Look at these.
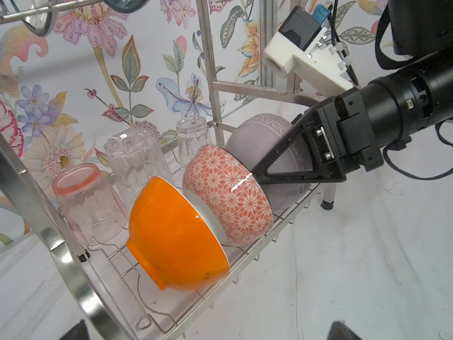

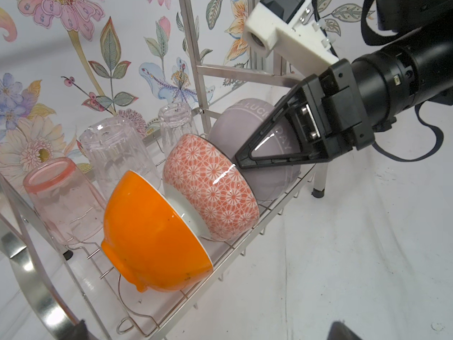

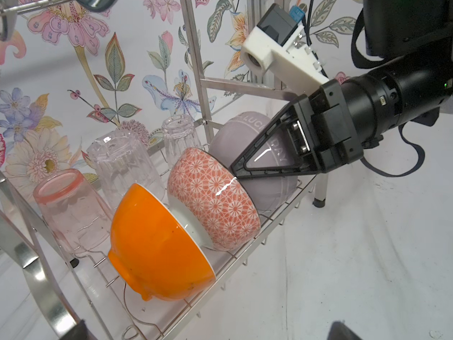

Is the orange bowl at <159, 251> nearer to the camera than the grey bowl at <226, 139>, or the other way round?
The orange bowl.
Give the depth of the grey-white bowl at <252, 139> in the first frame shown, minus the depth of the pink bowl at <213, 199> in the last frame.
4.8 cm.
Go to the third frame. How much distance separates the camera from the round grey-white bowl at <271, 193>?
25.8 cm.
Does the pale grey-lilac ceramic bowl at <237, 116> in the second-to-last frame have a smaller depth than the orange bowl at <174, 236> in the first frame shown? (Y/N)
N.
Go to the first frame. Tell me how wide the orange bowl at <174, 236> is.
6.7 cm.
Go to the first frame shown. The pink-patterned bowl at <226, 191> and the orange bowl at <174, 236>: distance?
6.2 cm.
